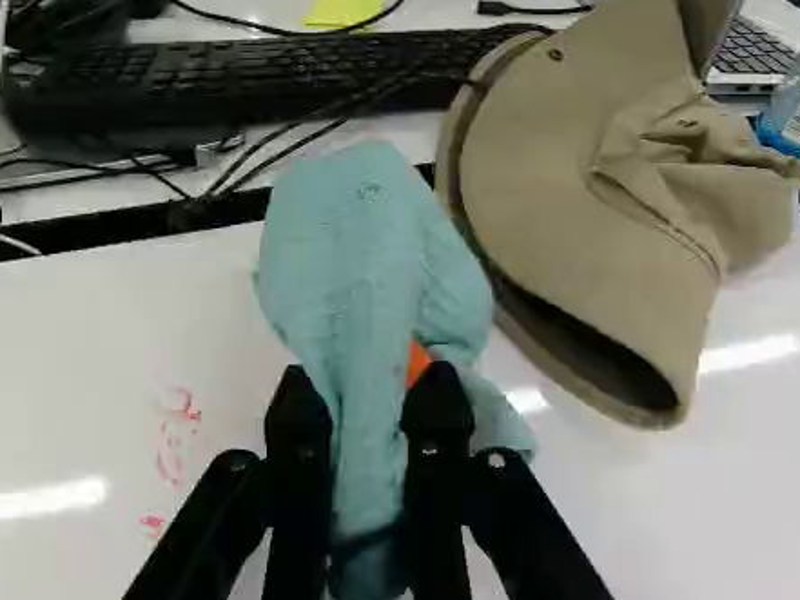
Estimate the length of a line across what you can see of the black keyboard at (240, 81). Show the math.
Actual span ≈ 32.4 cm
Opposite edges: (23, 93), (469, 70)
Apparent span = √((469 - 23)² + (93 - 70)²) = 447 px
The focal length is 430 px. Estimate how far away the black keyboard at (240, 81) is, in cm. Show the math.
Distance = focal length × actual span / apparent span = 430 × 32.4 / 447 = 31.2 cm
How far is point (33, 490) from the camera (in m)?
0.173
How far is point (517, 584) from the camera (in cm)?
10.6
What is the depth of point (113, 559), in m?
0.159
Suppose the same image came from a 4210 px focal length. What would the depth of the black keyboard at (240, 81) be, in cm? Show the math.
Distance = focal length × actual span / apparent span = 4210 × 32.4 / 447 = 305.2 cm
